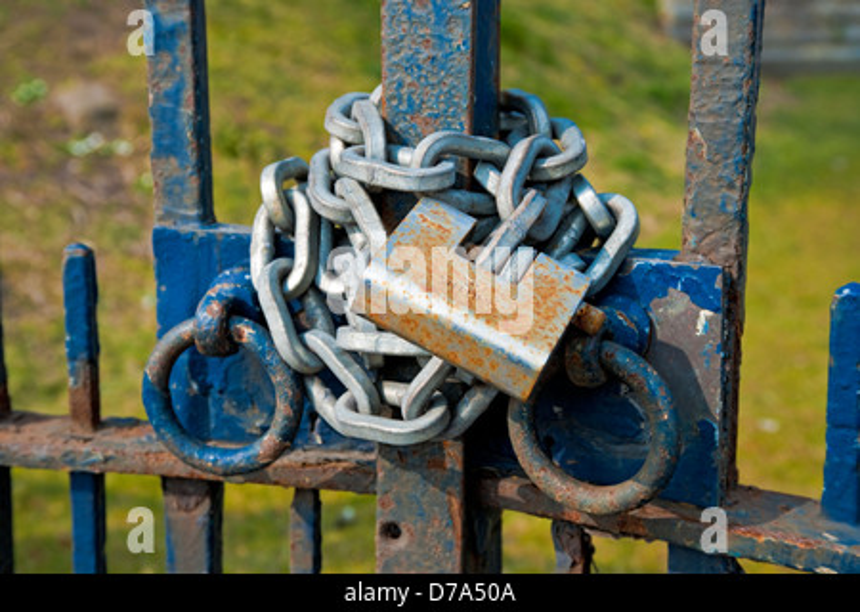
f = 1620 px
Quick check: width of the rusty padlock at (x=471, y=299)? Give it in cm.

roughly 8.2 centimetres

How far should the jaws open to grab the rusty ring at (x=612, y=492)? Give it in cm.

roughly 6.5 centimetres

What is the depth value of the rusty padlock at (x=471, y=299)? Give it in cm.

roughly 63.9 centimetres

